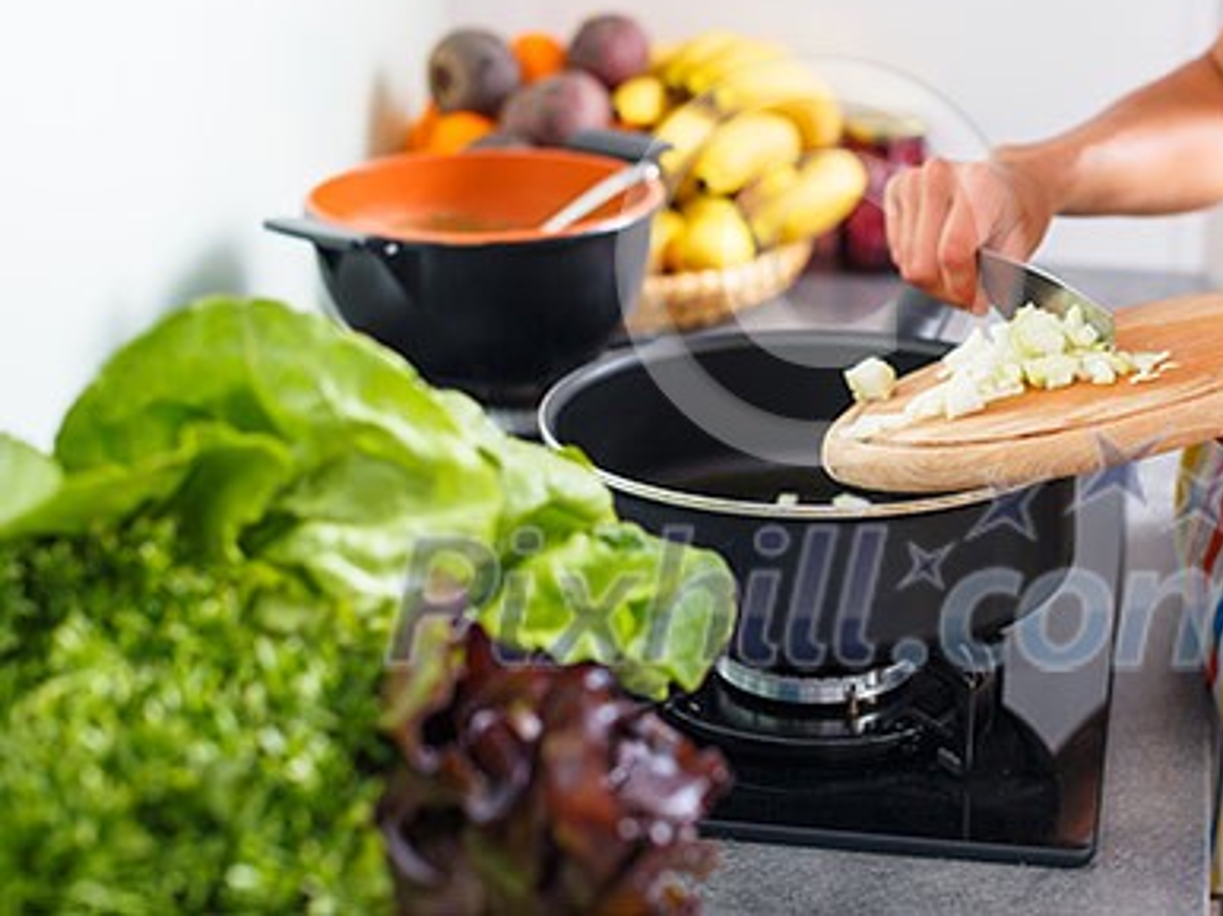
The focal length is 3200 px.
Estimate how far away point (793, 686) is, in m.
1.670
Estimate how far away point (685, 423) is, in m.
1.830
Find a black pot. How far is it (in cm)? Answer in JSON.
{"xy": [790, 515], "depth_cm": 156.3}
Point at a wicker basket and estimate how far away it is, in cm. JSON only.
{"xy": [717, 290], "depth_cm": 223.6}
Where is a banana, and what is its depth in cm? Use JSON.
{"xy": [784, 96], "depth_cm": 236.8}
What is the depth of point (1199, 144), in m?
2.057
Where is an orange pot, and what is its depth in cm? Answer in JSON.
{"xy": [483, 261], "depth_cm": 193.9}
